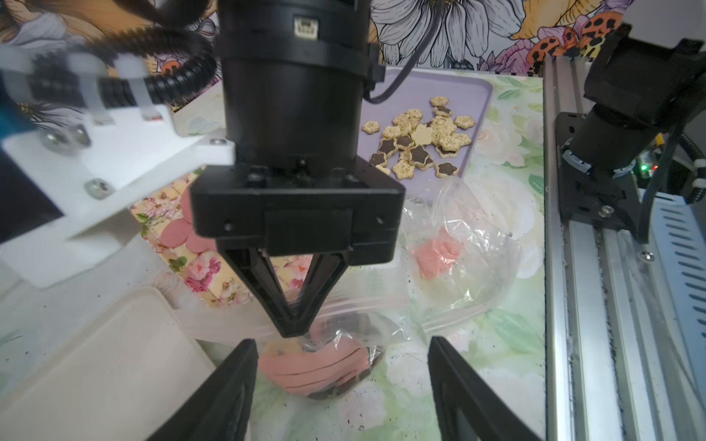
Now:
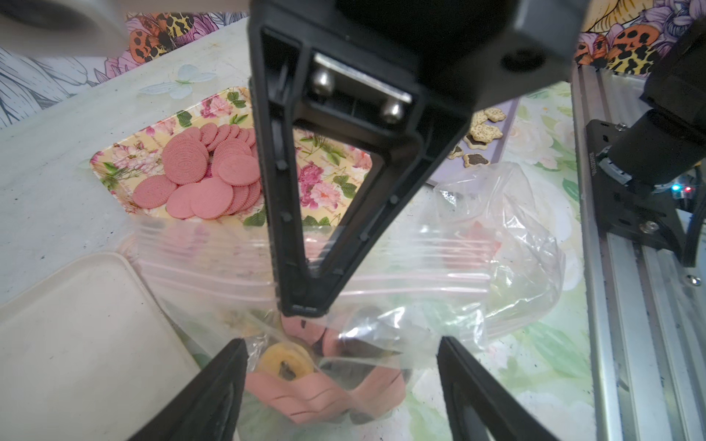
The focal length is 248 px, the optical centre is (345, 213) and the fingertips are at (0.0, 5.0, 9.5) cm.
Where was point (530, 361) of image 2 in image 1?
[489, 343]
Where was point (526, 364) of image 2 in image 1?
[485, 345]
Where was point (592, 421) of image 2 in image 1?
[542, 389]
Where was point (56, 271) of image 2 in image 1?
[109, 305]
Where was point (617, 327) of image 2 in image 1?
[574, 306]
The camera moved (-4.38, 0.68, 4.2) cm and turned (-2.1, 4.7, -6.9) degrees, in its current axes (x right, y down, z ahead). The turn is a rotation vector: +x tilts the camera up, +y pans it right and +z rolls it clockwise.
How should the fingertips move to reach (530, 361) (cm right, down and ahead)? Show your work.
Same point in image 1: (489, 343)
Lens distortion: small
Corrected for the turn = (489, 343) rotated by (2.1, -4.7, 6.9) degrees = (446, 341)
Shift in x = 446 - 530 = -84 px
Pixels from centre = 446 - 345 = 101 px
Depth = (focal length * move right - pixels from centre * move ahead) / shift = (248 * (-4.38) - 101 * 4.2) / (-84) = (-1086.24 - 424.2) / (-84) = -1510.44 / (-84) = 18.0 cm
Right of the camera ≈ 13.5 cm
Down from the camera ≈ 10.1 cm
From the fingertips = (right, down, depth) - fingertips = (13.5, 10.1, 18.0) - (0.0, 5.0, 9.5) = (13.5, 5.1, 8.5) cm
Is that point where the fingertips would close? no
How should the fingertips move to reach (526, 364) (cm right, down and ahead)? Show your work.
Same point in image 1: (485, 345)
Lens distortion: small
Corrected for the turn = (485, 345) rotated by (2.1, -4.7, 6.9) degrees = (442, 342)
Shift in x = 442 - 526 = -84 px
Pixels from centre = 442 - 345 = 97 px
Depth = (focal length * move right - pixels from centre * move ahead) / shift = (248 * (-4.38) - 97 * 4.2) / (-84) = (-1086.24 - 407.4) / (-84) = -1493.64 / (-84) = 17.8 cm
Right of the camera ≈ 13.0 cm
Down from the camera ≈ 10.1 cm
From the fingertips = (right, down, depth) - fingertips = (13.0, 10.1, 17.8) - (0.0, 5.0, 9.5) = (13.0, 5.1, 8.3) cm
Is that point where the fingertips would close? no
